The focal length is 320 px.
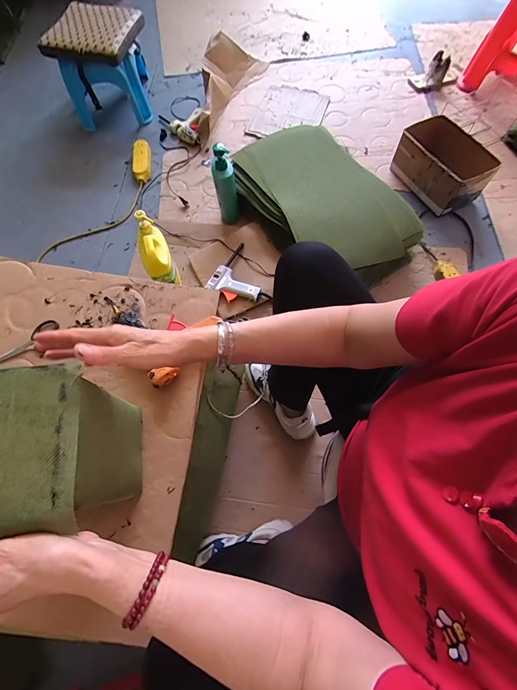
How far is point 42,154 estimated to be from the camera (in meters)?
1.174

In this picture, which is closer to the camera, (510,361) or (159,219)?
(510,361)

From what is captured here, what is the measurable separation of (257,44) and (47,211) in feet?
3.872

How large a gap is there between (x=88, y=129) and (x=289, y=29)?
1037 millimetres

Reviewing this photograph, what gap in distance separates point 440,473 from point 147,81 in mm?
1805

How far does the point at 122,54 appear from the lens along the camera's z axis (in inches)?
42.24

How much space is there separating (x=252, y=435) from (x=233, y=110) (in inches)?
50.34

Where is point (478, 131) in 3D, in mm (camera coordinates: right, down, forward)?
(841, -815, 1208)

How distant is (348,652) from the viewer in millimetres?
259

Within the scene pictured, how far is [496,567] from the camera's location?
210 millimetres

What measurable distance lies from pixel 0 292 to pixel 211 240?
607mm

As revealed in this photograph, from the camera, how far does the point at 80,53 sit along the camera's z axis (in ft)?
3.477

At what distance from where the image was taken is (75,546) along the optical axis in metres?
0.266

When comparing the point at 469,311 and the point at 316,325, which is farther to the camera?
the point at 316,325

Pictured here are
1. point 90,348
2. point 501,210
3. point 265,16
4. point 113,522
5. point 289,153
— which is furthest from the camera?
point 265,16

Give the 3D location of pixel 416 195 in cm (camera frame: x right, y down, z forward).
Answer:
(55.5, -52.5, 111.2)

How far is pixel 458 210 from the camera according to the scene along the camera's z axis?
1.081 meters

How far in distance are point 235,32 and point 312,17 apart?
0.389 metres

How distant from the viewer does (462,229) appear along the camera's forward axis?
1.064 m

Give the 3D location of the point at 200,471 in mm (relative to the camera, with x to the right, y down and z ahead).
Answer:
(-144, 313, 785)

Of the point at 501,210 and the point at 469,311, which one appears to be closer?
the point at 469,311

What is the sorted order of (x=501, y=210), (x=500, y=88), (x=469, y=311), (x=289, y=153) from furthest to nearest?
(x=500, y=88)
(x=501, y=210)
(x=289, y=153)
(x=469, y=311)

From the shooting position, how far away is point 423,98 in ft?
4.272
